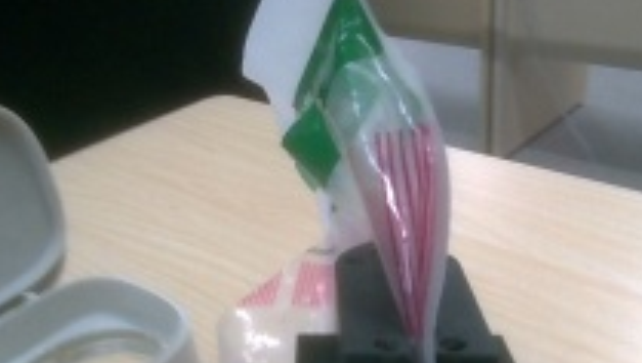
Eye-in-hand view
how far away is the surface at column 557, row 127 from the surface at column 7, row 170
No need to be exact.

approximately 2110 mm

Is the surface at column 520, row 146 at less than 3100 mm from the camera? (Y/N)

Y

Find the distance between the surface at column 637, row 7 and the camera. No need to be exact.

approximately 1578 mm

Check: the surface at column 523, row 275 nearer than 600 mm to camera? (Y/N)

Y

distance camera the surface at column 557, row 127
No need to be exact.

approximately 2165 mm

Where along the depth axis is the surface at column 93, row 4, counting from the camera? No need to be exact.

approximately 854 mm

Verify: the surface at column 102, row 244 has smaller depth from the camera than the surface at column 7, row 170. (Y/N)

N

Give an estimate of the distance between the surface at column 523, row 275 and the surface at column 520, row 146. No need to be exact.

approximately 1707 mm

